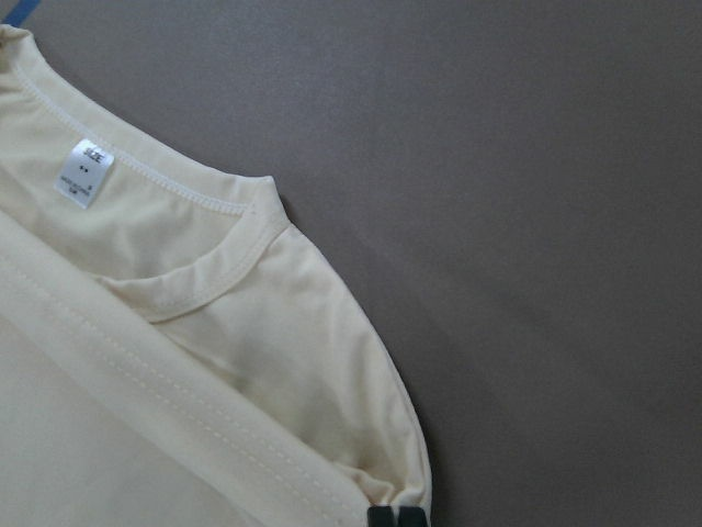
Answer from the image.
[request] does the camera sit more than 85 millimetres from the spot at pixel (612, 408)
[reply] Yes
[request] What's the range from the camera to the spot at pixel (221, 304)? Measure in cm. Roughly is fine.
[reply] The camera is 20 centimetres from the spot at pixel (221, 304).
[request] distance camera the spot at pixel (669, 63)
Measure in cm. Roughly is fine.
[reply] Maybe 18 centimetres.
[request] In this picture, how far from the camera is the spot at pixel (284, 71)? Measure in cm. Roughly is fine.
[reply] It's 21 centimetres away.
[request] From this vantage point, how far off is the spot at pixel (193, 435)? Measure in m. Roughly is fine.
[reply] Its depth is about 0.18 metres.
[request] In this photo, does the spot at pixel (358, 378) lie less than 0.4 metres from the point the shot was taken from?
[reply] Yes
